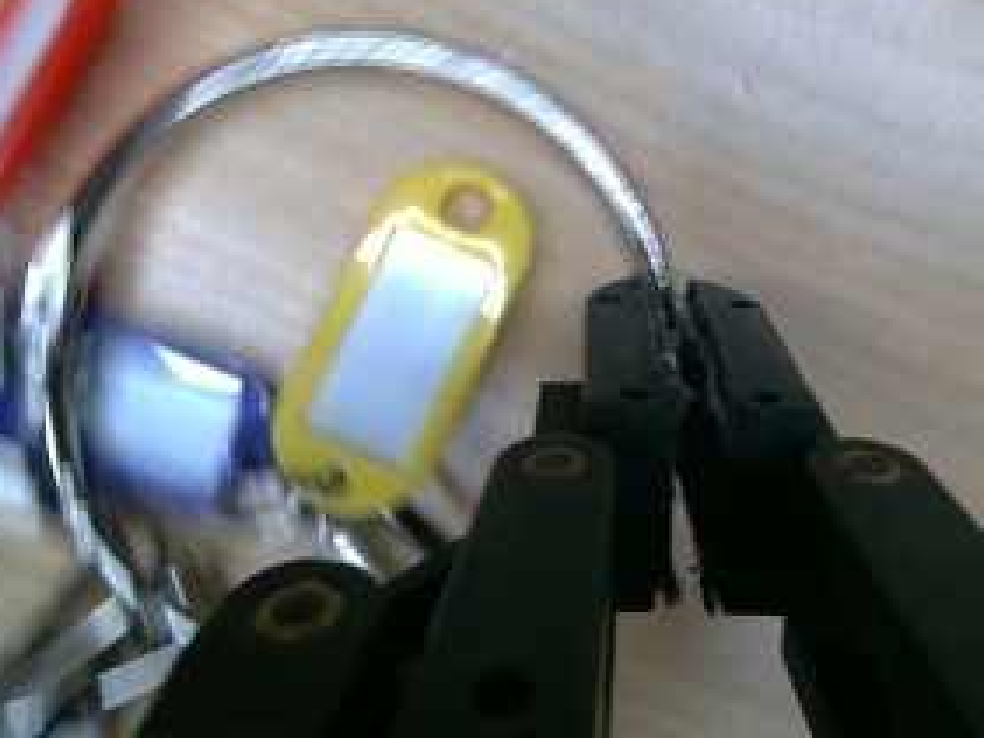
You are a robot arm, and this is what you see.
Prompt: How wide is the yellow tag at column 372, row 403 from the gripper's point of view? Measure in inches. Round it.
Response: 1 inch

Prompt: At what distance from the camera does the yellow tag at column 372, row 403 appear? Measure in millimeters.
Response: 107 millimeters

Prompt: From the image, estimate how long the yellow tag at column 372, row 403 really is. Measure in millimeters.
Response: 53 millimeters

